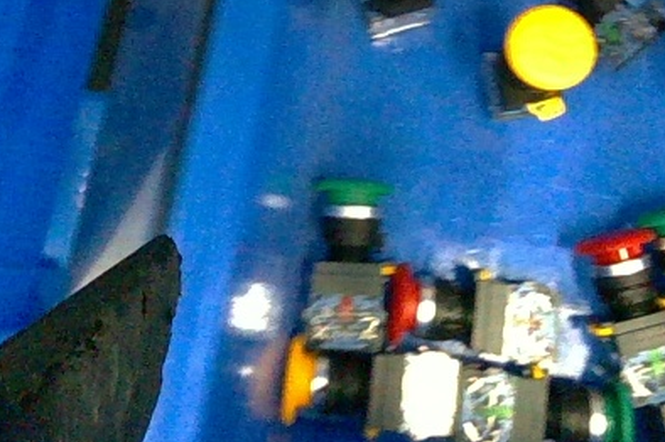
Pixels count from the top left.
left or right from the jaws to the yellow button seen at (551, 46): right
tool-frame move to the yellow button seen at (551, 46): right 6 cm, down 4 cm and forward 18 cm
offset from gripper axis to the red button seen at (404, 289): left 0 cm and down 14 cm
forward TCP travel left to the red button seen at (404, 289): 14 cm
